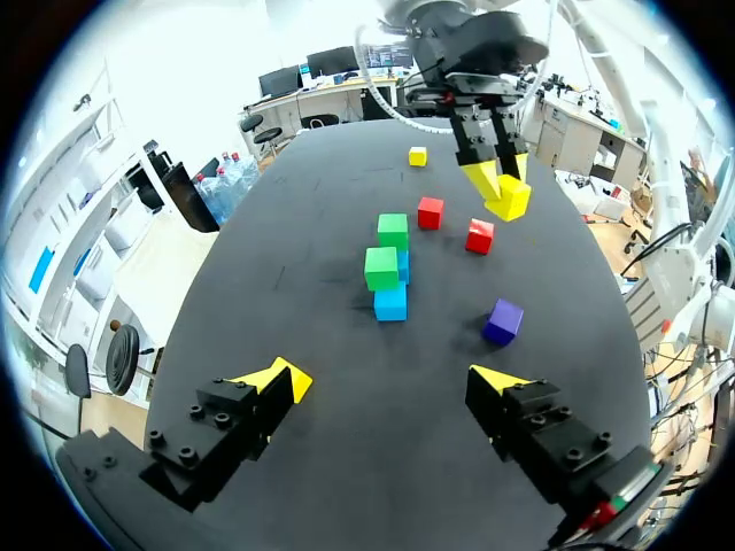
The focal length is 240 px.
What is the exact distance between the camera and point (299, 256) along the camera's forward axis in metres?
0.32

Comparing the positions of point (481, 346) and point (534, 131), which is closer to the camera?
point (481, 346)

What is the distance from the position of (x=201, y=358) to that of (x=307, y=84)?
3.06 meters

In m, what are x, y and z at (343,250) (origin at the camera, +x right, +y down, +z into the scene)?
(-0.046, -0.040, 0.318)

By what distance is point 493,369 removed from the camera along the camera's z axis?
0.673 ft

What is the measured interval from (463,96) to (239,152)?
9.455 feet

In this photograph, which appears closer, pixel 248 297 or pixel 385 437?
pixel 385 437

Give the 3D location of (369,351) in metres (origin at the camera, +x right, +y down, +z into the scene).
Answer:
(-0.009, 0.070, 0.232)

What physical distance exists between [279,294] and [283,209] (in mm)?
191

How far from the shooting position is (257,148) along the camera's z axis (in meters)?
2.26

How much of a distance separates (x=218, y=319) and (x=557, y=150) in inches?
87.48

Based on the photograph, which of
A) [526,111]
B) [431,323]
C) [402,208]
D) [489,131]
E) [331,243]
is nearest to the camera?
[431,323]

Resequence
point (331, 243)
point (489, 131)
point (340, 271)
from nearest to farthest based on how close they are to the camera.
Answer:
point (340, 271)
point (331, 243)
point (489, 131)

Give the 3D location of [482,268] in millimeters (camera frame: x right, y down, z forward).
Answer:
(128, -16, 277)

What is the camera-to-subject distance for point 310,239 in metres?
0.34

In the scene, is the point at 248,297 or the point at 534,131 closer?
the point at 248,297

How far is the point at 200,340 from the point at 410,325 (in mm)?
277

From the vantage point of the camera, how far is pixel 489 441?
0.16 meters

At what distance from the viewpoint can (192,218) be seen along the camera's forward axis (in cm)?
142.5

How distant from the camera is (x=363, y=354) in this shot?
23.2cm

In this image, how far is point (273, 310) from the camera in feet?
0.90

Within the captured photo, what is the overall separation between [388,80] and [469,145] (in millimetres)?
2336

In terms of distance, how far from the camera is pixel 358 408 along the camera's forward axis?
0.20 m
